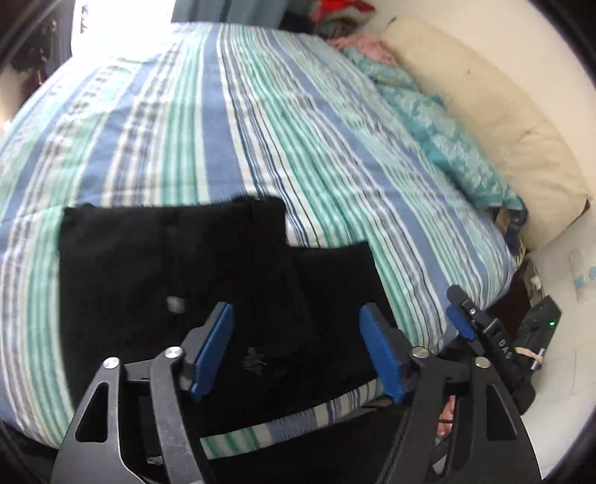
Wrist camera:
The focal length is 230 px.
Depth estimate for the striped bedspread at <261, 122>, please. I need it in cm. Leave out the unit. -> 42.0
what's the gap in depth from pixel <221, 118> to pixel <444, 178>
I need it in cm. Leave out the unit. -> 23.9
